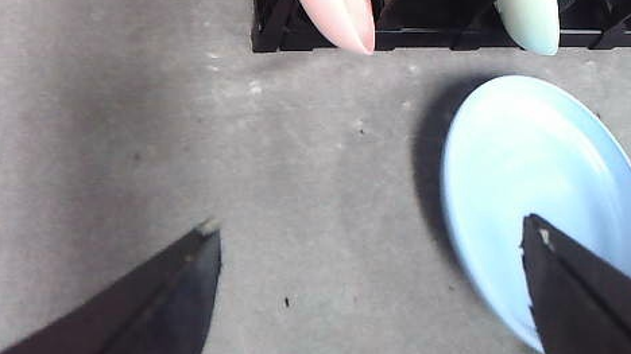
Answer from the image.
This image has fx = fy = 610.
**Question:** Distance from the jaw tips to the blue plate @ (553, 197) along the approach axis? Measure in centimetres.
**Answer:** Looks like 30 cm.

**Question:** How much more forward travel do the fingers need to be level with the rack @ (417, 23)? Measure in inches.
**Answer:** Around 13 in forward.

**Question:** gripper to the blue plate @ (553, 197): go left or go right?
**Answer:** Going by the photo, right.

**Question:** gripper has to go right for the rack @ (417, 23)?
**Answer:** yes

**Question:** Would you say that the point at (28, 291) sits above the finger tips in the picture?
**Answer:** No.

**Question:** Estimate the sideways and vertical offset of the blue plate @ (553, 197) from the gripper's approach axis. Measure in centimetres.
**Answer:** The gripper should go 13 cm right and 17 cm down.

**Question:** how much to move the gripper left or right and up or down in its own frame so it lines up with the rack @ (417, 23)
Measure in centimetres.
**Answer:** The sideways and vertical offset from the gripper's axis to the rack @ (417, 23) is 3 cm right and 4 cm down.

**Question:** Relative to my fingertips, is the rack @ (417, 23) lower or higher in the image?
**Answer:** In the image, the rack @ (417, 23) appears higher than the fingertips.

